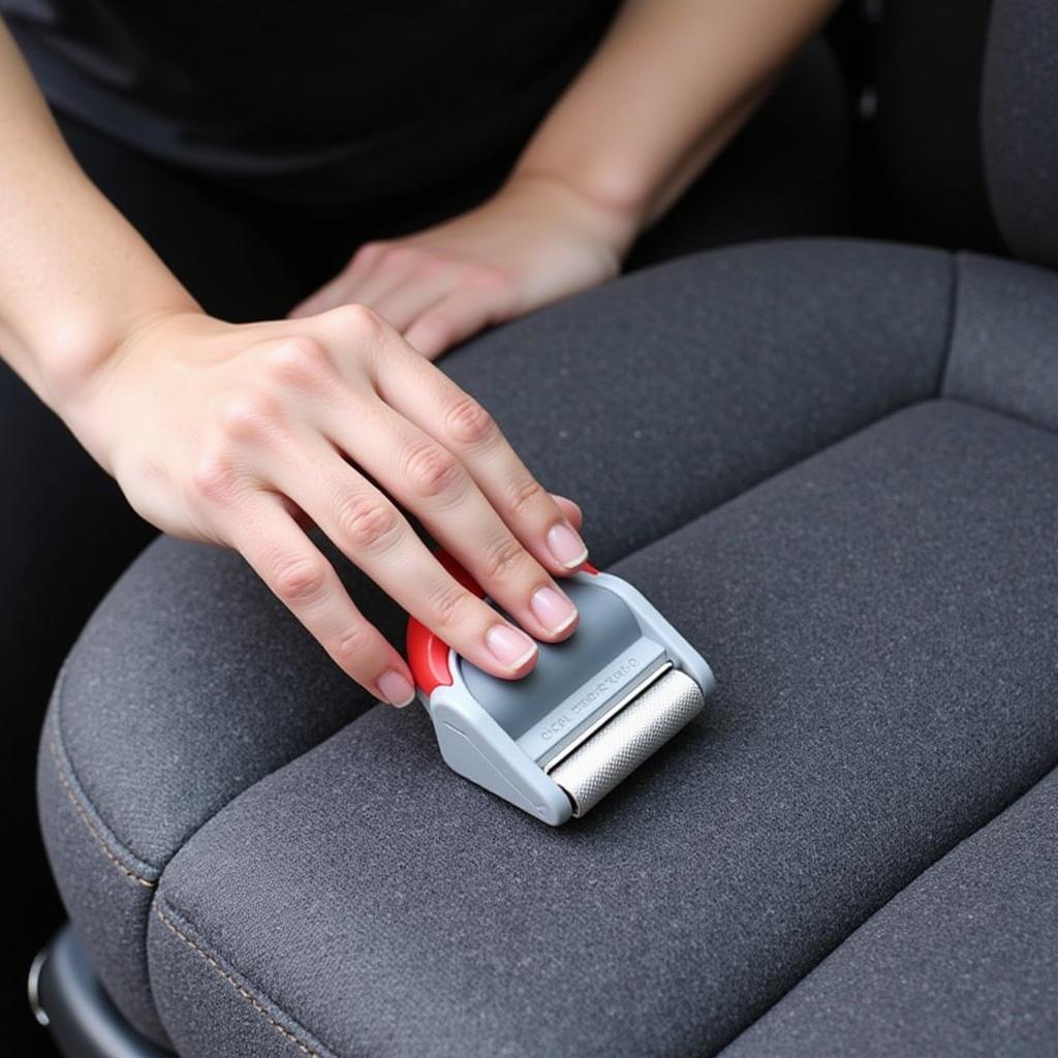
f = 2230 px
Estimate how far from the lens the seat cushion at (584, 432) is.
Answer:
About 30.5 inches from the camera.
